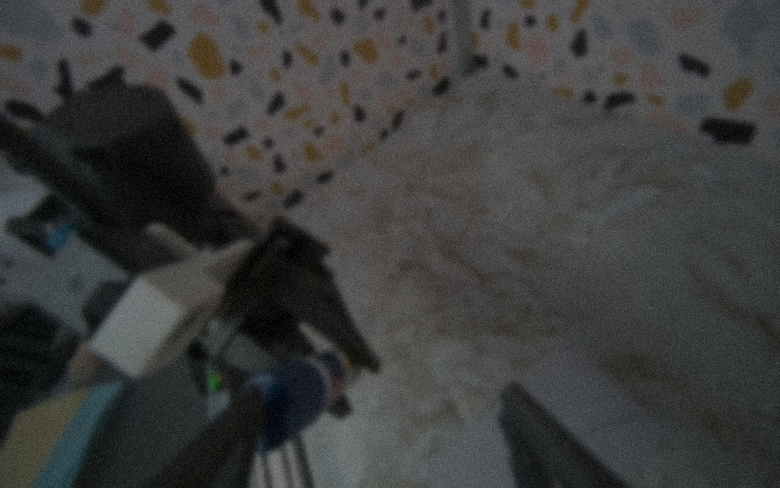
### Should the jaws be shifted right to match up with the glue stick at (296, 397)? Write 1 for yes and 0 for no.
0

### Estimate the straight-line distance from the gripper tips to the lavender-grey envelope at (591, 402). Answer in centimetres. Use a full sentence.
Distance from the claw tips to the lavender-grey envelope at (591, 402) is estimated at 32.2 centimetres.

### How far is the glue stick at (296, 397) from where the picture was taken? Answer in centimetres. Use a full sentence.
The camera is separated from the glue stick at (296, 397) by 9.9 centimetres.

